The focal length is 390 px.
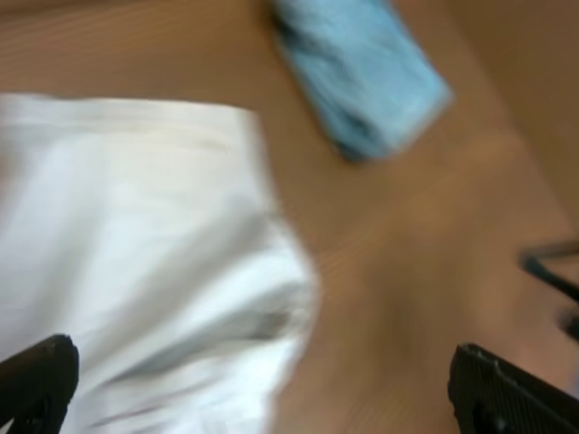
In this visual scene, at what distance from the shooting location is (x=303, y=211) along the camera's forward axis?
1.600 feet

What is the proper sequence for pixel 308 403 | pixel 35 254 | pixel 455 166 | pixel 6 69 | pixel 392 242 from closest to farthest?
1. pixel 35 254
2. pixel 6 69
3. pixel 308 403
4. pixel 392 242
5. pixel 455 166

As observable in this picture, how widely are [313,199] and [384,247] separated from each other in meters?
0.124

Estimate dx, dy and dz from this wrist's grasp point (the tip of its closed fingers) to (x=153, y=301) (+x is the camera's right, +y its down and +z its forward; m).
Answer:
(-0.125, 0.049, 0.277)

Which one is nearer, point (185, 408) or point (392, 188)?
point (185, 408)

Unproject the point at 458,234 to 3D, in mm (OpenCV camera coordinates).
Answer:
(263, 27, 626)

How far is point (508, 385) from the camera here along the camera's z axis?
0.250ft

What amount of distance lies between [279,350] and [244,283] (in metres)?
0.082

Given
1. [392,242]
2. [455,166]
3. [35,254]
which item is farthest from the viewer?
[455,166]

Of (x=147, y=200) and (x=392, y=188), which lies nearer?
(x=147, y=200)

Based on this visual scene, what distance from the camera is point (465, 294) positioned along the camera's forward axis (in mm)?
598

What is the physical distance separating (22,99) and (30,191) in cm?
9.2

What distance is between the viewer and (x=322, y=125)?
53.9 cm

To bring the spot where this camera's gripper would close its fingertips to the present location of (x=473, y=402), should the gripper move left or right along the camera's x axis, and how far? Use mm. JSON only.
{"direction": "right", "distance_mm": 47}

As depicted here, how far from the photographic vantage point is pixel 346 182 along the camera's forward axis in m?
0.535

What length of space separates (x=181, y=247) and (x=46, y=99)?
19.6 cm

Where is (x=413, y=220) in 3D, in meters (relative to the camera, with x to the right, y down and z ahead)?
(0.179, 0.005, 0.581)

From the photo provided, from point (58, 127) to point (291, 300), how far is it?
0.303 m

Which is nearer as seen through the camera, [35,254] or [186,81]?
[35,254]

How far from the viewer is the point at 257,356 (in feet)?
1.350

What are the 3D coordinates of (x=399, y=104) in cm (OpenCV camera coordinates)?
(15.8, -16.3, 57.5)

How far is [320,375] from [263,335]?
8.4 cm

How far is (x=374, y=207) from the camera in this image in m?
0.550

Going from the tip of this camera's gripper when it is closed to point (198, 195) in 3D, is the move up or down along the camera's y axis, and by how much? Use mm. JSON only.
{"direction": "up", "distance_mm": 57}

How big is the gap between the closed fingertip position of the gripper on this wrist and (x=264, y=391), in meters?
0.344

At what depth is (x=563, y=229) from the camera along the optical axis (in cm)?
78.6

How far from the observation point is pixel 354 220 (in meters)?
0.525
